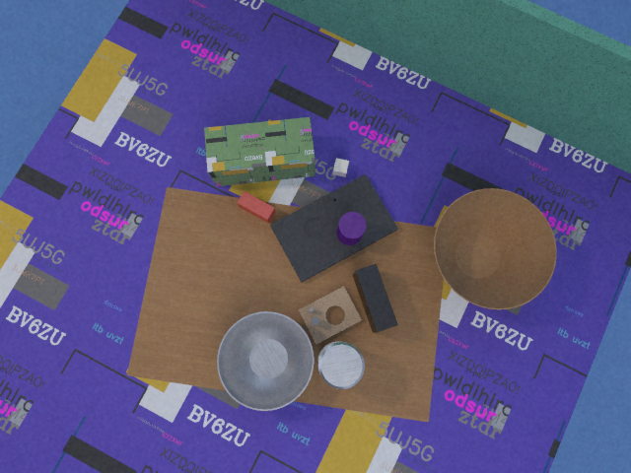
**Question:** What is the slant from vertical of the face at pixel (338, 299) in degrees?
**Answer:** approximately 90 degrees

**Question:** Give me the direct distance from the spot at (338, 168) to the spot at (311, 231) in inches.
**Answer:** approximately 5.1 inches

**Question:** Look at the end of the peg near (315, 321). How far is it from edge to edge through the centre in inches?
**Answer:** approximately 0.6 inches

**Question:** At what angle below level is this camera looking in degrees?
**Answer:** approximately 79 degrees

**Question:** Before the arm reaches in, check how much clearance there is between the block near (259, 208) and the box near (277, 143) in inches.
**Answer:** approximately 1.0 inches

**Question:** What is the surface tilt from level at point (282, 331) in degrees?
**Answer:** approximately 38 degrees

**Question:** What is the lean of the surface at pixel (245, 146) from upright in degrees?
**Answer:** approximately 90 degrees

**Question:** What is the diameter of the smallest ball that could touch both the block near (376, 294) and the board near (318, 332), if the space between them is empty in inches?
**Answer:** approximately 0.5 inches

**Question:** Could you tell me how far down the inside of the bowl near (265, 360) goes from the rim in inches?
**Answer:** approximately 2.6 inches

